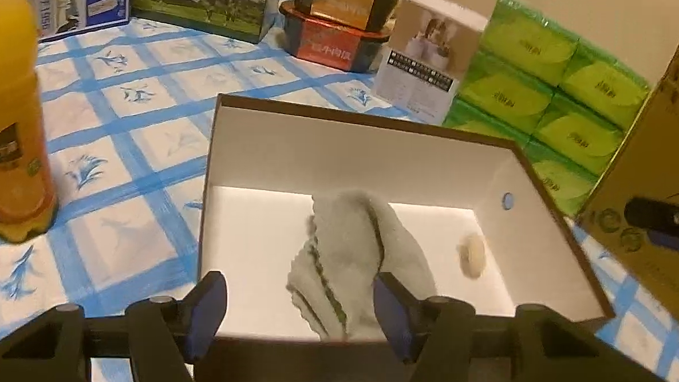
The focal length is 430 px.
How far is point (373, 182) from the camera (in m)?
0.48
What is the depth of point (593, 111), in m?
0.50
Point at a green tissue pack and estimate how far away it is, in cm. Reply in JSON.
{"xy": [517, 99], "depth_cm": 55.6}
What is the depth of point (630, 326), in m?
0.42
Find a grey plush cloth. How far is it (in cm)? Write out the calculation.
Position in the image: (358, 239)
Edges: (295, 305), (402, 226)
Size in the image = √((402 - 295)² + (305 - 226)²) = 133 px
True size ≈ 12.7 cm
Depth = focal length · true size / size in the image = 430 · 12.7 / 133 = 41.1 cm
